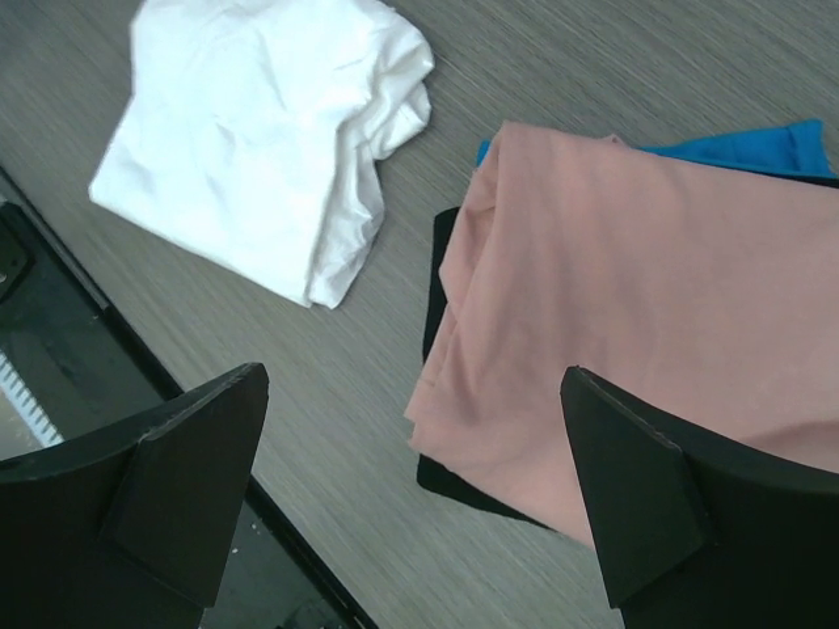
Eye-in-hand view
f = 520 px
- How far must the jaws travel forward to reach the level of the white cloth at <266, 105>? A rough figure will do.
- 27 centimeters
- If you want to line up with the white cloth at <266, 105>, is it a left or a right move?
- left
